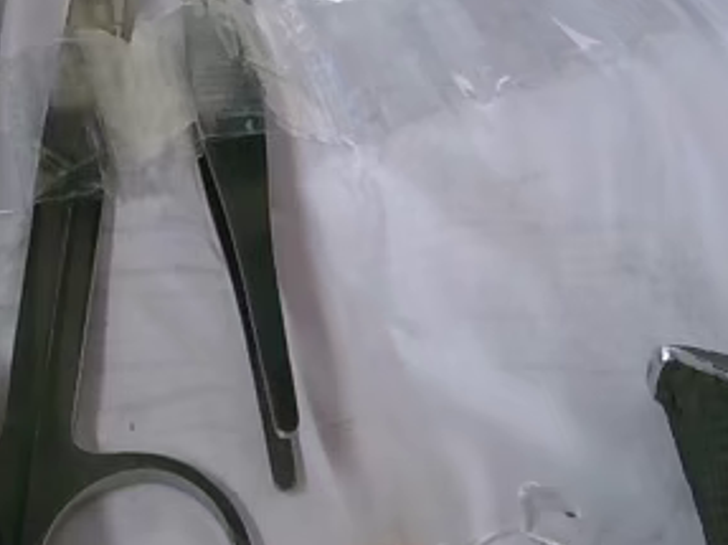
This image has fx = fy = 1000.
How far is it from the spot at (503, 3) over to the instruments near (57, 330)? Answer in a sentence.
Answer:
As the crow flies, the spot at (503, 3) to the instruments near (57, 330) is 3.0 inches.
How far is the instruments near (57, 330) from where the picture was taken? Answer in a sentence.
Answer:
In this image, the depth of the instruments near (57, 330) is roughly 4.1 inches.
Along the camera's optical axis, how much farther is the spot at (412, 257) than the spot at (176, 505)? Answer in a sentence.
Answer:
The depth gap between the spot at (176, 505) and the farther spot at (412, 257) is 0.9 inches.
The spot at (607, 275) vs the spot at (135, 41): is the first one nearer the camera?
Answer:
Yes.
